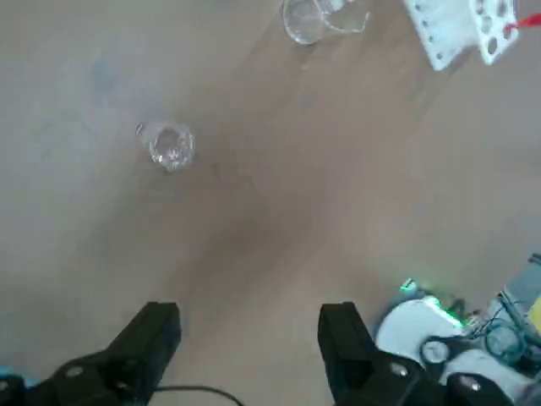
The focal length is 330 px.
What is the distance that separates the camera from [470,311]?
2.546ft

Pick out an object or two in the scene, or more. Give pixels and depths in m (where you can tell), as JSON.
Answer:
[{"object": "beaker", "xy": [171, 148]}, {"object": "graduated cylinder", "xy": [308, 19], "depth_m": 0.448}]

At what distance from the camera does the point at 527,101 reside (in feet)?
2.193

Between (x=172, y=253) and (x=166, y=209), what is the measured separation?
0.211 ft

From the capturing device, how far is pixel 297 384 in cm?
61.0

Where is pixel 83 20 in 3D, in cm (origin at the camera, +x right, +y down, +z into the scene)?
(-20.8, -20.4, 35.6)

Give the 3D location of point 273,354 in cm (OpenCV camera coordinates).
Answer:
(0.1, 26.0, 57.1)

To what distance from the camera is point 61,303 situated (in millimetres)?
416

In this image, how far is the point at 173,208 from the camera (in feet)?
1.453

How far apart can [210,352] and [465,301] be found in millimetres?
597

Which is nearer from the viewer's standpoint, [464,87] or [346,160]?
[346,160]

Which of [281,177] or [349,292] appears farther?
[349,292]

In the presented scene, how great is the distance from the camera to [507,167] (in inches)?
27.42

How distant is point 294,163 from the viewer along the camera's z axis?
497 millimetres

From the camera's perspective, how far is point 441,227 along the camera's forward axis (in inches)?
26.02

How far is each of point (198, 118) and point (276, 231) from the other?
0.671 ft

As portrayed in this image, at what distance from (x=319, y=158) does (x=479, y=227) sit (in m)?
0.445

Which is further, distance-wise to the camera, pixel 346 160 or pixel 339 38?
pixel 346 160
